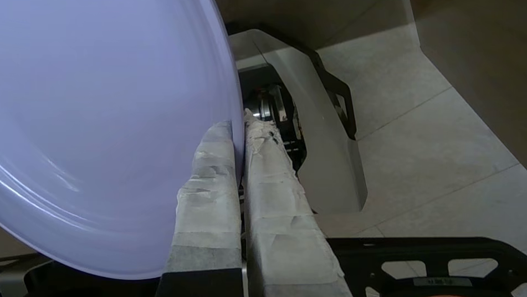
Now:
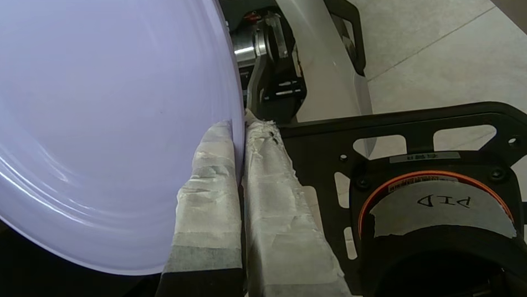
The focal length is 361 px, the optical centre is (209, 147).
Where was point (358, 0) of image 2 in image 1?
[346, 74]
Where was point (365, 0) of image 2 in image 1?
[351, 74]
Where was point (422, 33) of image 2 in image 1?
[399, 102]
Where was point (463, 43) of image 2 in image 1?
[435, 111]
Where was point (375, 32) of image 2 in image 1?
[358, 100]
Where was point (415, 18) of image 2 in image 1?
[393, 89]
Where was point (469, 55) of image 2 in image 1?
[441, 121]
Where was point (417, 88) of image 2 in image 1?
[396, 149]
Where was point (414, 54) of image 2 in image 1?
[393, 120]
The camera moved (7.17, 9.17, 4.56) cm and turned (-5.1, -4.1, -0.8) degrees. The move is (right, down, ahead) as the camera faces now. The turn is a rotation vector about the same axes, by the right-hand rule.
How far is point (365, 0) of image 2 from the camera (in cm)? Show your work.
Match in image 1: (351, 74)
Lens distortion: small
With the camera's turn undone = (351, 74) rotated by (5.1, 4.1, 0.8) degrees = (387, 39)
Disparity in y = 39 - 0 = 39 px
Pixels from centre = 39 - 147 = -108 px
Depth = (focal length × move down - pixels from centre × move ahead) / disparity = (361 × 9.17 - (-108) × 4.56) / 39 = (3310.37 - (-492.48)) / 39 = 3802.85 / 39 = 97.5 cm
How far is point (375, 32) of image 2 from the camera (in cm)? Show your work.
Match in image 1: (358, 100)
Lens distortion: small
With the camera's turn undone = (358, 100) rotated by (5.1, 4.1, 0.8) degrees = (393, 67)
Disparity in y = 67 - 32 = 35 px
Pixels from centre = 67 - 147 = -80 px
Depth = (focal length × move down - pixels from centre × move ahead) / disparity = (361 × 9.17 - (-80) × 4.56) / 35 = (3310.37 - (-364.8)) / 35 = 3675.17 / 35 = 105.0 cm
